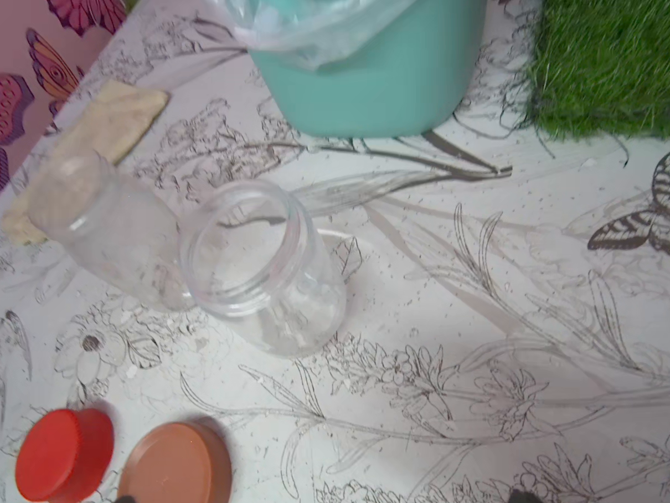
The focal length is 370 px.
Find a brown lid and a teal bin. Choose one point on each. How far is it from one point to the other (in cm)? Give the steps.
Brown lid: at (178, 467), depth ≈ 26.5 cm
Teal bin: at (392, 91), depth ≈ 28.4 cm
Difference in the image plane ≈ 30.2 cm
Depth difference = 28.4 − 26.5 = 1.9 cm
Straight-line distance = √(difference in the image plane² + depth difference²) = √(30.2² + 1.9²) = 30.3 cm
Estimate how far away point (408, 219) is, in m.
0.303
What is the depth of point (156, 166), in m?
0.444
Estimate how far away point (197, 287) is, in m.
0.217
